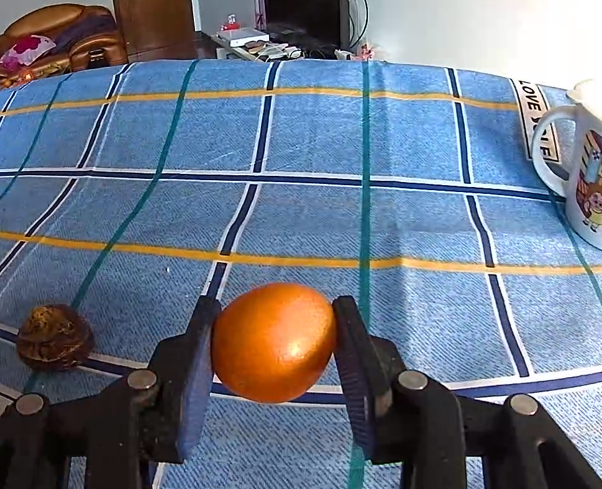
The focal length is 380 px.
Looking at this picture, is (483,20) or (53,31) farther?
(53,31)

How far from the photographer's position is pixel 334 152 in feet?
0.905

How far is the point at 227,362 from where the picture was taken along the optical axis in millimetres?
98

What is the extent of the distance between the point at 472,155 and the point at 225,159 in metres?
0.190

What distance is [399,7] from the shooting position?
1216mm

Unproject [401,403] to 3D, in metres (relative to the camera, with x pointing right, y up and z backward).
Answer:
(0.021, -0.034, -0.074)

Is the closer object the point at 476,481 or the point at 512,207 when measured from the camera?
the point at 476,481

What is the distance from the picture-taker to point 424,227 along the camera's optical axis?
231 mm

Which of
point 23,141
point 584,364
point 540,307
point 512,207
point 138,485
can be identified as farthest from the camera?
point 23,141

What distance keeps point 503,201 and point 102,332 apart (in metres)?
0.273

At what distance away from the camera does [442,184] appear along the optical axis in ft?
0.859

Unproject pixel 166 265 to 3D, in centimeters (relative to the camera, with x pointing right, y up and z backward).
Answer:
(-7.7, -1.3, -21.1)

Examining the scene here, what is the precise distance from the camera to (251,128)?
0.944 feet

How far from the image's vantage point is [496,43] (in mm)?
938

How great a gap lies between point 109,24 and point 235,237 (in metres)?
3.629

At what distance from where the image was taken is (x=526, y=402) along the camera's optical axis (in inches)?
2.61

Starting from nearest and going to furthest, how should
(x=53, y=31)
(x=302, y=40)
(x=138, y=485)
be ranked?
(x=138, y=485) < (x=302, y=40) < (x=53, y=31)

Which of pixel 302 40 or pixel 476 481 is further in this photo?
pixel 302 40

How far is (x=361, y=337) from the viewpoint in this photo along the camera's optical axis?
94 mm

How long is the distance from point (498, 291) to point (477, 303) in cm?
1.8

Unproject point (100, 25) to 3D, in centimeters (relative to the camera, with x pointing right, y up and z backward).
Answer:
(-178.9, 195.2, -267.2)

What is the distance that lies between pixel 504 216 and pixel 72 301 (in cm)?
28.3

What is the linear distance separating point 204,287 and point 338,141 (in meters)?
0.150
